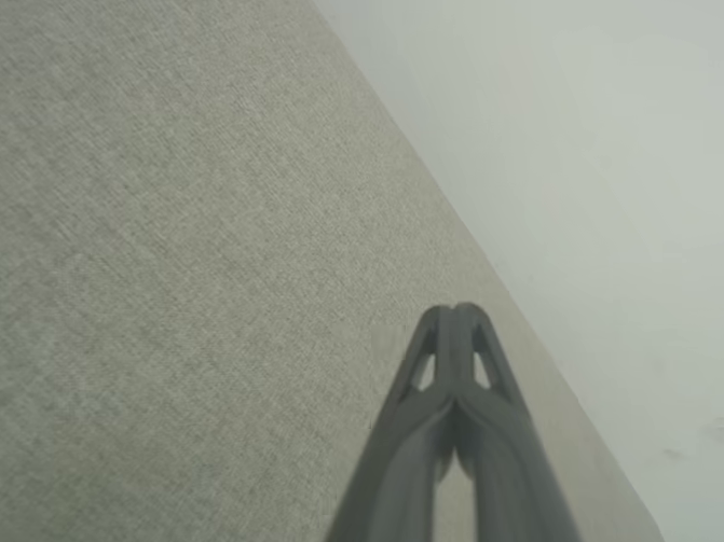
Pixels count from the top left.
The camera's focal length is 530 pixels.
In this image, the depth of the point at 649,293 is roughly 66.5 cm.
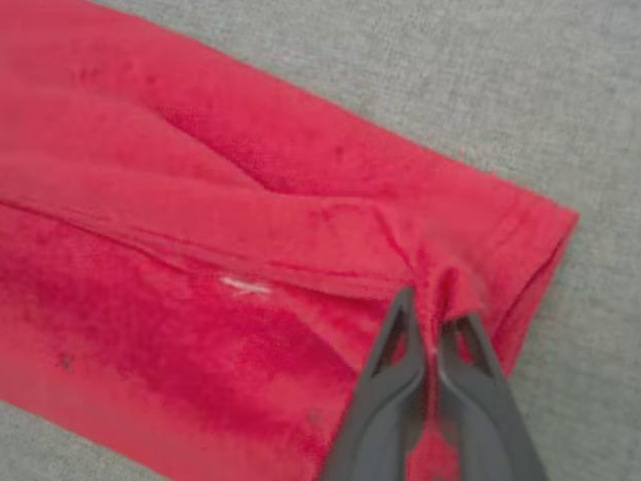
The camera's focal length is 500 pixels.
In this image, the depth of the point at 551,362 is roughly 13.5 cm.
